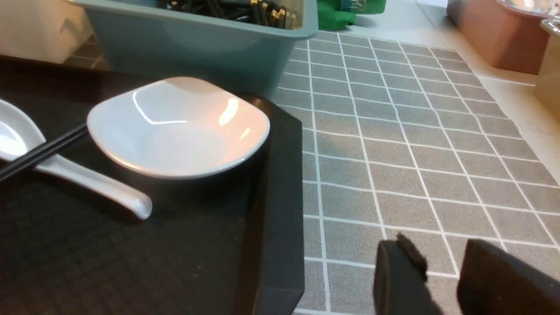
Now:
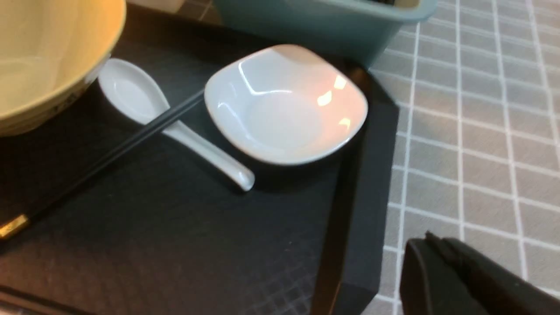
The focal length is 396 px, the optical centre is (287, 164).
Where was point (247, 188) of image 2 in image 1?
[145, 216]
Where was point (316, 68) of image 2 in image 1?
[214, 95]
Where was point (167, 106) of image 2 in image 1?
[42, 141]
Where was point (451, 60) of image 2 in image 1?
[344, 93]
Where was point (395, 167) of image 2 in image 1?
[307, 181]
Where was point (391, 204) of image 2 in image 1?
[308, 215]
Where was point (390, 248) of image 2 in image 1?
[312, 259]
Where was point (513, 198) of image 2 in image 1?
[426, 198]
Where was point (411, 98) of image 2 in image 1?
[313, 124]
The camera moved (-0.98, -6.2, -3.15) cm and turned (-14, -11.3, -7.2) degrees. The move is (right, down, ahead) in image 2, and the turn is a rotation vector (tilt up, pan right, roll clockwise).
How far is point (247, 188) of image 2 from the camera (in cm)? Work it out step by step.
Same point in image 1: (145, 216)
Lens distortion: small
Corrected for the turn = (145, 216) rotated by (14, 11.3, 7.2) degrees = (229, 106)
Parallax in y = 106 - 188 = -82 px
Pixels from centre = 106 - 164 = -58 px
Depth = (focal length · move down - pixels from centre · move ahead) / parallax = (396 · (-6.2) - (-58) · (-3.15)) / (-82) = (-2455.2 - 182.7) / (-82) = -2637.9 / (-82) = 32.2 cm
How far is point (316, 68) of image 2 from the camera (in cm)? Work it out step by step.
Same point in image 1: (214, 95)
Lens distortion: small
Corrected for the turn = (214, 95) rotated by (14, 11.3, 7.2) degrees = (307, -14)
Parallax in y = -14 - 68 = -82 px
Pixels from centre = -14 - 164 = -178 px
Depth = (focal length · move down - pixels from centre · move ahead) / parallax = (396 · (-6.2) - (-178) · (-3.15)) / (-82) = (-2455.2 - 560.7) / (-82) = -3015.9 / (-82) = 36.8 cm
